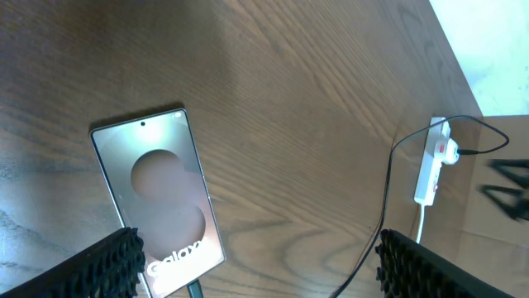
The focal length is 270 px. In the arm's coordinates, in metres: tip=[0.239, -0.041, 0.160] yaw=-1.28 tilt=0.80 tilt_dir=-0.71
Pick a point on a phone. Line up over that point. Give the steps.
Phone: at (144, 146)
Going straight down, the gripper lands at: (132, 179)
Error right in the picture ≈ 0.009 m
Error up in the picture ≈ 0.029 m
Picture right, in the arm's axes = (cos(yaw), sin(yaw)) = (cos(-1.28), sin(-1.28)) = (0.287, -0.958)
Picture up, in the arm's axes = (-sin(yaw), cos(yaw)) = (0.958, 0.287)
Move = error right × picture right + error up × picture up = 0.009 × (0.287, -0.958) + 0.029 × (0.958, 0.287) = (0.030, 0.000) m
Target = tip + move = (0.239, -0.041) + (0.030, 0.000) = (0.269, -0.041) m
Length of the move = √(0.030² + 0.000²) = 0.030 m
Lined up to begin with (within 0.02 m)? 0.030 ≥ 0.02, so no
